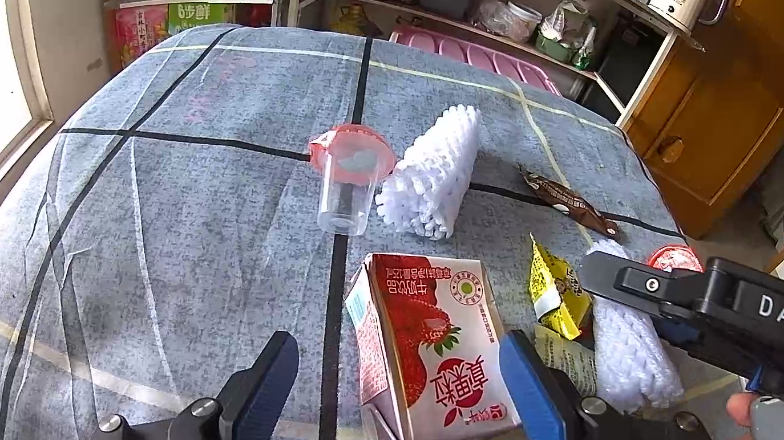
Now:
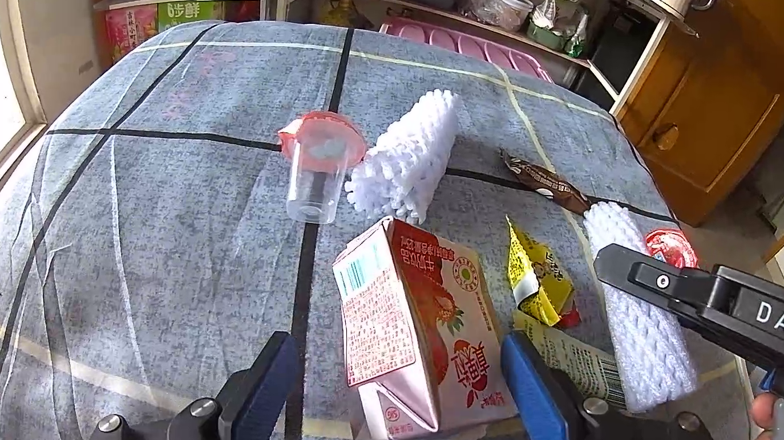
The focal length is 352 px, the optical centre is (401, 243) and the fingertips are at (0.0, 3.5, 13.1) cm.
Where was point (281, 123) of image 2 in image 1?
[306, 132]
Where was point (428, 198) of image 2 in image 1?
[454, 212]
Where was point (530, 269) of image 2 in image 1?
[552, 285]
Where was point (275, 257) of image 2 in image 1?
[306, 267]
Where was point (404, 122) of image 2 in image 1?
[429, 136]
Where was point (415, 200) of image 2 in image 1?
[443, 215]
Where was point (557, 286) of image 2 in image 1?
[577, 301]
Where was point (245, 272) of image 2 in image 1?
[276, 282]
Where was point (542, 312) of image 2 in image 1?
[563, 326]
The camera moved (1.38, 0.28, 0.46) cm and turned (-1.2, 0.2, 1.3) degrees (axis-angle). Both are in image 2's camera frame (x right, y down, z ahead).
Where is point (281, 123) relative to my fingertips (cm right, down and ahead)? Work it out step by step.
Match in image 1: (306, 132)
Lens distortion: too large to triangulate
Depth by eye ≈ 21.7 cm
Right of the camera ≈ -8.1 cm
Down from the camera ≈ -8.1 cm
From the fingertips = (right, down, depth) − fingertips = (-8.1, -8.1, 21.7) − (0.0, 3.5, 13.1) = (-8.1, -11.6, 8.6) cm
If I closed now, would that point be between the fingertips? no
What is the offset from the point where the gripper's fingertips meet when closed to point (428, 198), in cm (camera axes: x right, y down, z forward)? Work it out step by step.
Match in image 1: (454, 212)
Lens distortion: small
With the camera's turn undone = (454, 212) rotated by (1.2, -0.2, -1.3) degrees = (452, 203)
Shift in x = 452 − 428 = 24 px
Pixels from centre = 452 − 401 = 51 px
Depth = (focal length × move right − pixels from centre × move ahead) ÷ shift = (352 × 1.38 − 51 × 0.46) ÷ 24 = (485.76 − 23.46) ÷ 24 = 462.3 ÷ 24 = 19.3 cm
Right of the camera = (x − centre x) × depth ÷ focal length = (428 − 401) × 19.3 ÷ 352 = 1.5 cm
Down from the camera = (y − centre y) × depth ÷ focal length = (198 − 243) × 19.3 ÷ 352 = -2.5 cm
From the fingertips = (right, down, depth) − fingertips = (1.5, -2.5, 19.3) − (0.0, 3.5, 13.1) = (1.5, -6.0, 6.2) cm
If I closed now, would that point be between the fingertips? no
